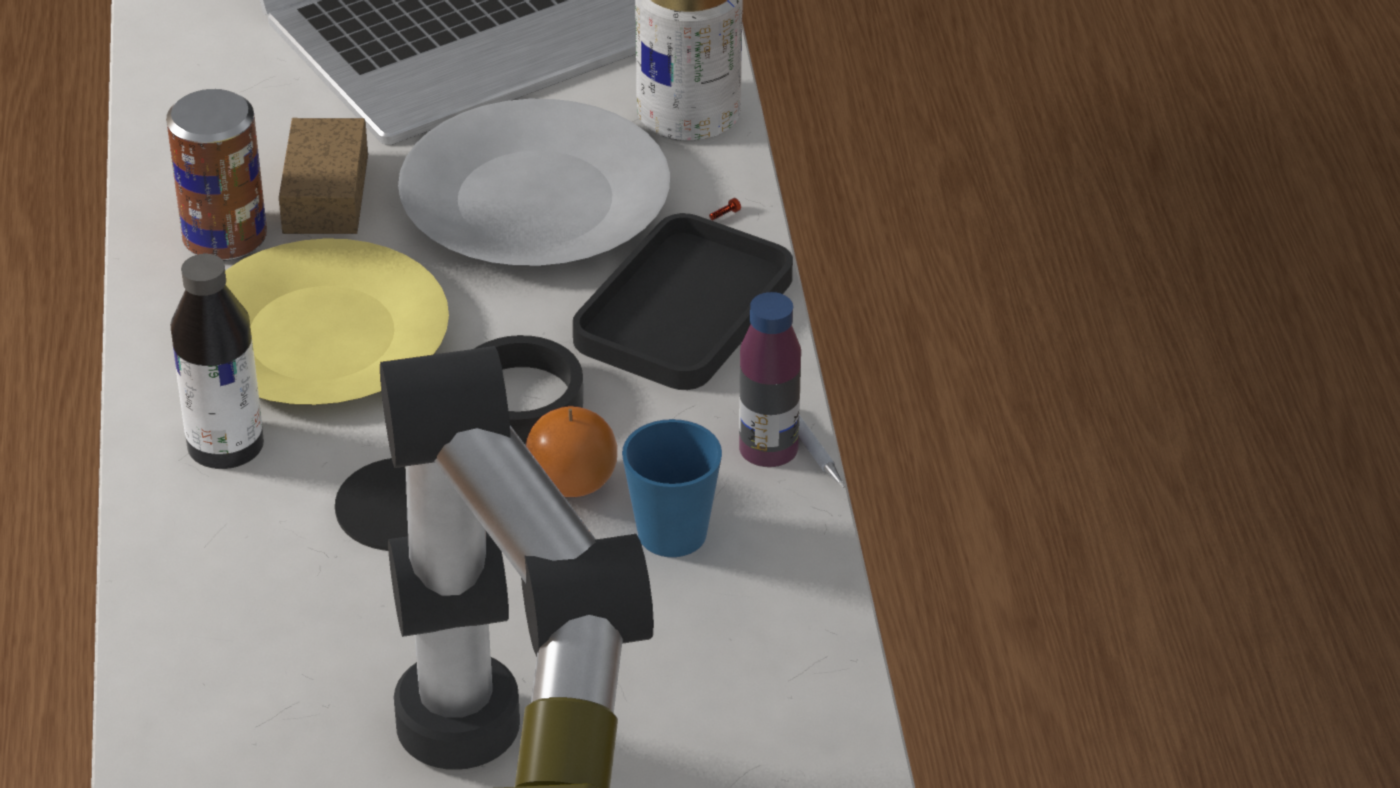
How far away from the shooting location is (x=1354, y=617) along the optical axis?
10.747 feet

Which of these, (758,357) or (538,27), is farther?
(538,27)

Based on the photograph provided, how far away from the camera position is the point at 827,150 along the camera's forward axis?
385.5 cm

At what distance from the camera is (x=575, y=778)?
181.4 cm

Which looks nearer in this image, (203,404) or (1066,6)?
(203,404)

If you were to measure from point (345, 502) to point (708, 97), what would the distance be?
50.0 cm

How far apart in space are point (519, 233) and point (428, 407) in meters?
0.680

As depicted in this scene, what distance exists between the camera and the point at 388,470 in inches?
91.48

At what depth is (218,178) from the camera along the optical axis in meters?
2.449

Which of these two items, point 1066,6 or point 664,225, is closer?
point 664,225

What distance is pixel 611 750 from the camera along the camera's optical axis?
183.8 centimetres

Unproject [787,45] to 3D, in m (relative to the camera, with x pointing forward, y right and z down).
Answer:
(4.015, 0.108, -0.431)

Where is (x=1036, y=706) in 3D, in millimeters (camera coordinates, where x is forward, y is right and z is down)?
(3183, 330, 307)

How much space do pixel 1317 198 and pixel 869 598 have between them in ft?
5.603

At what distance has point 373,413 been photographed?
2.375m

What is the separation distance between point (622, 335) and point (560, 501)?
0.571 m

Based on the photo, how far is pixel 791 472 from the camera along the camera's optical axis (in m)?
2.329
